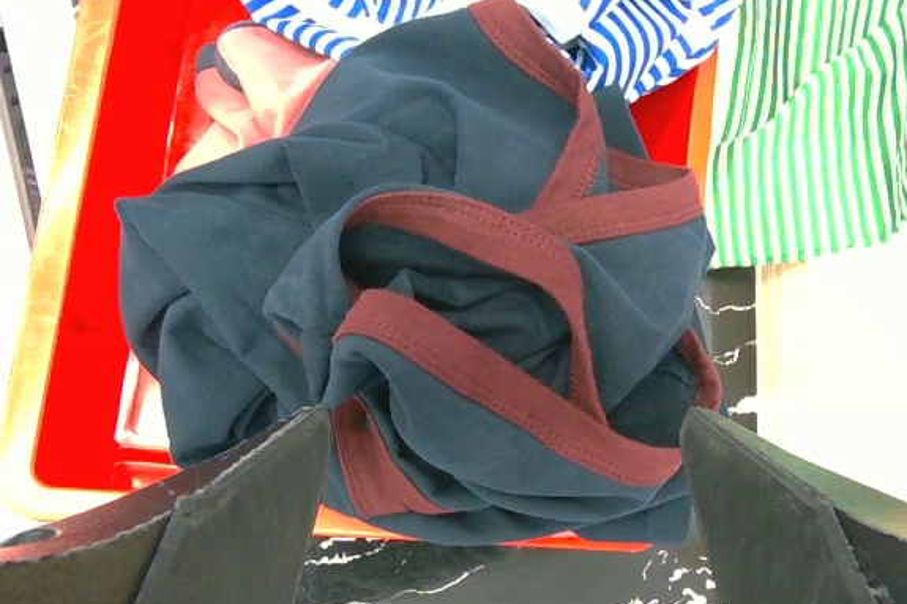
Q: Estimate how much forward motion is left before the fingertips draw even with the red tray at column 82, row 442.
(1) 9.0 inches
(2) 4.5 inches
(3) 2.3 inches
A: 3
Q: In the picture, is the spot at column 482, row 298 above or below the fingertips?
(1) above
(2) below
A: 1
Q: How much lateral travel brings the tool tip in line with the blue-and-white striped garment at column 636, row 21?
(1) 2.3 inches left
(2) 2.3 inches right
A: 2
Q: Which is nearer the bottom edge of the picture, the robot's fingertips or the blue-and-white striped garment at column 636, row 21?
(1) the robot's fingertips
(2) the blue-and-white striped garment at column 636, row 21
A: 1
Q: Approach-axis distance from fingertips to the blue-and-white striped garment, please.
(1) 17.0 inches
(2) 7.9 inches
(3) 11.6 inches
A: 2
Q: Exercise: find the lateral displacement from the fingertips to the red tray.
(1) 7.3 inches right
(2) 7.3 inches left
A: 2
